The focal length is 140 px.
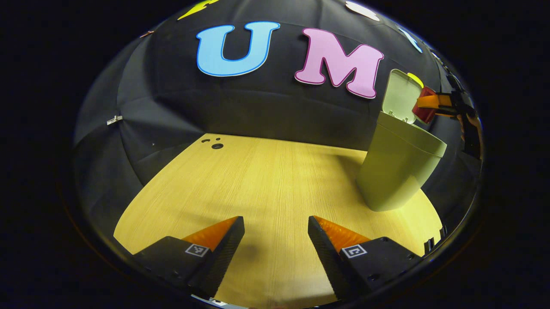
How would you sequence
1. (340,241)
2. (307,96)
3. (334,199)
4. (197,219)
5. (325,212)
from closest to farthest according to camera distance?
(340,241) → (197,219) → (325,212) → (334,199) → (307,96)

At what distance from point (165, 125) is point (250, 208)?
62.0cm

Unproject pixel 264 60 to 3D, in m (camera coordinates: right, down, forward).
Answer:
(-0.039, -0.412, 0.383)

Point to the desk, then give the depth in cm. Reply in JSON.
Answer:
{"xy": [266, 180], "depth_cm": 42.2}

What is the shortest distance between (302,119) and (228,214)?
0.49 metres

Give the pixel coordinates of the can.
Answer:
(423, 109)

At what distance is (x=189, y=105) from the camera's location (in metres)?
0.51

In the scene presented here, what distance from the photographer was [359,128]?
21.12 inches

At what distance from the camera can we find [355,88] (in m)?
0.42

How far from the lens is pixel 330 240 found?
9.2 cm

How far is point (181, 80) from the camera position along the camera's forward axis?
0.40m

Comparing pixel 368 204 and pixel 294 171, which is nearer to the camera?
pixel 368 204

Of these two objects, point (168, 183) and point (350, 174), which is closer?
point (168, 183)

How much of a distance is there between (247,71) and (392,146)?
0.55m

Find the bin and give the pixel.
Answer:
(397, 171)

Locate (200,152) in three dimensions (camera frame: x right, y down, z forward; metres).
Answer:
(-0.315, -0.028, 0.522)

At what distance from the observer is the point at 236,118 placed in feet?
1.90

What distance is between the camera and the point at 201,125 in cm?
60.6

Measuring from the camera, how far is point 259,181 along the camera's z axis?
0.42 meters

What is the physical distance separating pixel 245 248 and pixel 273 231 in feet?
0.26
